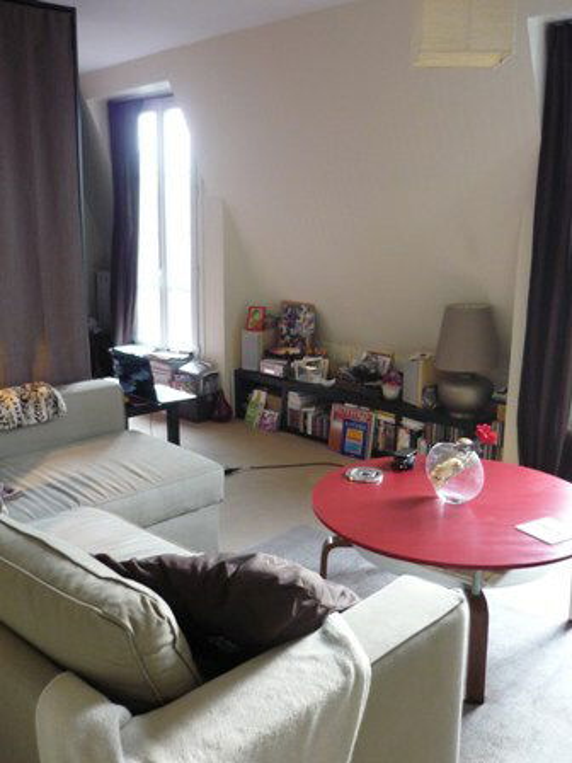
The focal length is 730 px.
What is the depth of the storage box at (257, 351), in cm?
542.0
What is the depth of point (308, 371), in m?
4.975
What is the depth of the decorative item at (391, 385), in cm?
448.2
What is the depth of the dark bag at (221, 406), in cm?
474.1
